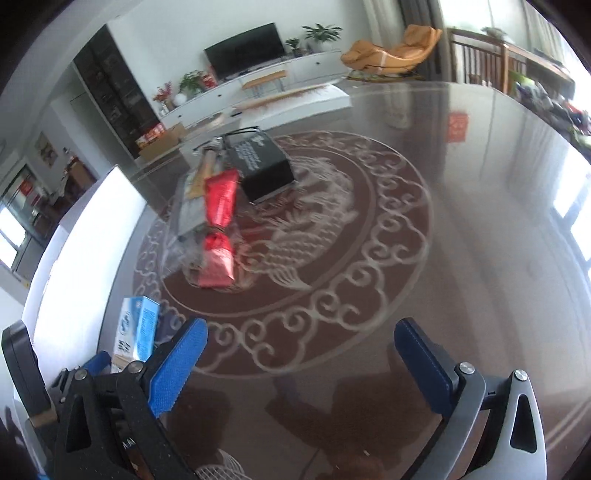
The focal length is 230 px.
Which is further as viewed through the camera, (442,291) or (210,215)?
(210,215)

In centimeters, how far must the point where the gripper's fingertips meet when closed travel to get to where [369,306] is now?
4.9

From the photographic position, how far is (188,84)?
6.549 ft

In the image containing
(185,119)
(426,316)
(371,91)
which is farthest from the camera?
(185,119)

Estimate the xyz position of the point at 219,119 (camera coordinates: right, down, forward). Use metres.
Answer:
(-0.905, -1.524, 2.140)

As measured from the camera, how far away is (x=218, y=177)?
220mm

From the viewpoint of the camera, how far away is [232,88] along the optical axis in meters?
2.071

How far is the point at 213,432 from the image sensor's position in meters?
0.118

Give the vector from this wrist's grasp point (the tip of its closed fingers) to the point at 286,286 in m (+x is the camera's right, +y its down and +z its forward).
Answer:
(-0.011, -0.011, 0.043)

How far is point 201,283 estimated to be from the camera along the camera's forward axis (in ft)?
0.625

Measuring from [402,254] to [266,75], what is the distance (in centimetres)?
260.0

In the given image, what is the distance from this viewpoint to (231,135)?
0.355 metres

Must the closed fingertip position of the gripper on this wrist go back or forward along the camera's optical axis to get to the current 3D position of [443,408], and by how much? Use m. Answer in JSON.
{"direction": "back", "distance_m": 0.075}

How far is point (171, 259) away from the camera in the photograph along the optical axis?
0.224 m

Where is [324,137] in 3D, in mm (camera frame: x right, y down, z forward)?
(36, -162, 288)

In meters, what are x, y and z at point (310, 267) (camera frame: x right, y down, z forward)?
(0.009, 0.011, 0.176)

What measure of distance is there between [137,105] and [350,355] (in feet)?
11.724

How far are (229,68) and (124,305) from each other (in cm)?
296.3

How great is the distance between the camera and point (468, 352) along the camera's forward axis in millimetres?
105

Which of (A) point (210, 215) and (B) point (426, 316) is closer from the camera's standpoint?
(B) point (426, 316)

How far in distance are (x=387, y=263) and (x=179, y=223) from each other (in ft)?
0.769

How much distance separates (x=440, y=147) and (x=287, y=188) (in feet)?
0.648

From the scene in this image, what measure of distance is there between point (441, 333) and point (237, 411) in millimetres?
147

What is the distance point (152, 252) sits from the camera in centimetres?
25.5

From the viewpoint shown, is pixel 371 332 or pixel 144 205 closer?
pixel 371 332

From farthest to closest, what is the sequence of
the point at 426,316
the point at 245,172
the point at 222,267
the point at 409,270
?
1. the point at 245,172
2. the point at 222,267
3. the point at 409,270
4. the point at 426,316

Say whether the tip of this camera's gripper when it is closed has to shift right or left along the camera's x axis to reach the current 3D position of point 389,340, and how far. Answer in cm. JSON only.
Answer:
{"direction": "right", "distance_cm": 5.6}
